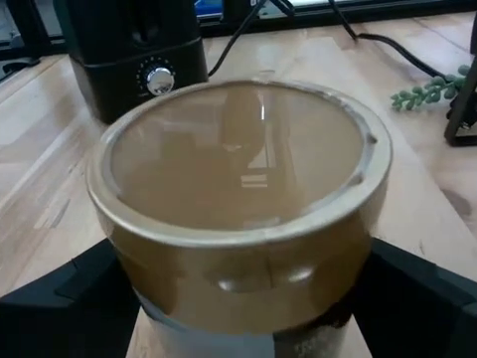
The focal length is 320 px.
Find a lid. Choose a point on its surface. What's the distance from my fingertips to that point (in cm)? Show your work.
Where the fingertips would meet: at (244, 235), depth ≈ 10.9 cm
Lid: at (241, 162), depth ≈ 10.4 cm
Forward = object depth − fingertip depth = 10.4 − 10.9 = -0.5 cm
Right of the fingertips ≈ -0.1 cm
Down from the fingertips ≈ -2.4 cm
Straight-line distance = √(forward² + right² + down²) = √((-0.5)² + (-0.1)² + (-2.4)²) = 2.5 cm
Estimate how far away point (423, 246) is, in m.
0.17
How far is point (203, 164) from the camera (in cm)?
10.2
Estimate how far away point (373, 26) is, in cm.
47.9
